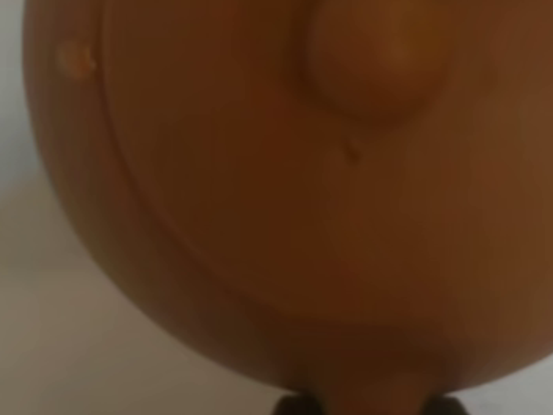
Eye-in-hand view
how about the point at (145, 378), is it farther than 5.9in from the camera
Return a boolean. True
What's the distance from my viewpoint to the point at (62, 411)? 8.9in.
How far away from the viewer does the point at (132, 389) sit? 8.8in.
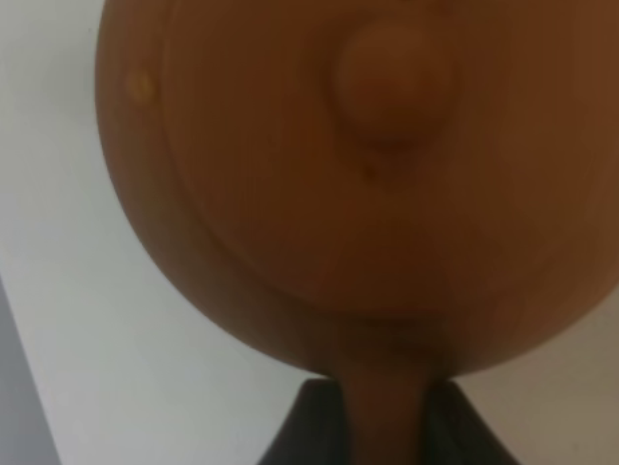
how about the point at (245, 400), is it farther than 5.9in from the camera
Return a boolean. True
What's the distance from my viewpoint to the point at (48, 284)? 10.6in.
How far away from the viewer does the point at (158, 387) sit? 10.8in.
